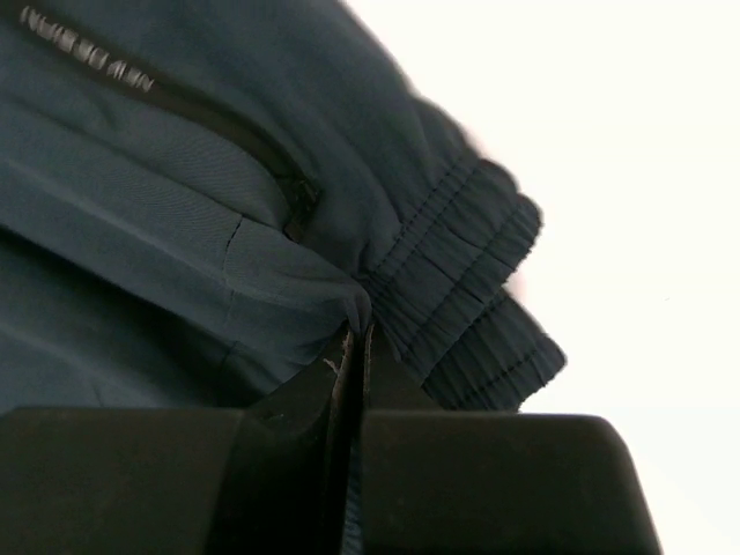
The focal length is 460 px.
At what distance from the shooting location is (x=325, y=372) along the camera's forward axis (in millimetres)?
99

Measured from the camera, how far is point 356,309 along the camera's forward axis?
5.93 inches

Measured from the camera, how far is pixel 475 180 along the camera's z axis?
165 mm

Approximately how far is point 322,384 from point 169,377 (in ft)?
0.33

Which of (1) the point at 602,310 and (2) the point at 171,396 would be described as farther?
(1) the point at 602,310

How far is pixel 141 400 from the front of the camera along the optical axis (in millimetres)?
167

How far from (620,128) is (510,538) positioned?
0.625 feet

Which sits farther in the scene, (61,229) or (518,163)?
(518,163)

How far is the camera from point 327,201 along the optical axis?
0.530 feet

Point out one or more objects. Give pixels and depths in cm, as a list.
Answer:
- waistband (474, 272): 16.8 cm

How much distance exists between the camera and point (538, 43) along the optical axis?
0.554 feet

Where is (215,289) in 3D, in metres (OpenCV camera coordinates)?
(-0.057, 0.005, 0.156)

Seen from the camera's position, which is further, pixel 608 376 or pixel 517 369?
pixel 608 376

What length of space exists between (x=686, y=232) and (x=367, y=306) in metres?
0.14

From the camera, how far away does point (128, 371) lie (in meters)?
0.16

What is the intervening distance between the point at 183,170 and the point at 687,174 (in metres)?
0.20

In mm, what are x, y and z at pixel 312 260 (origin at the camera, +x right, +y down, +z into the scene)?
(-23, -5, 153)

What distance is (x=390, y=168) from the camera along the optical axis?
0.529ft
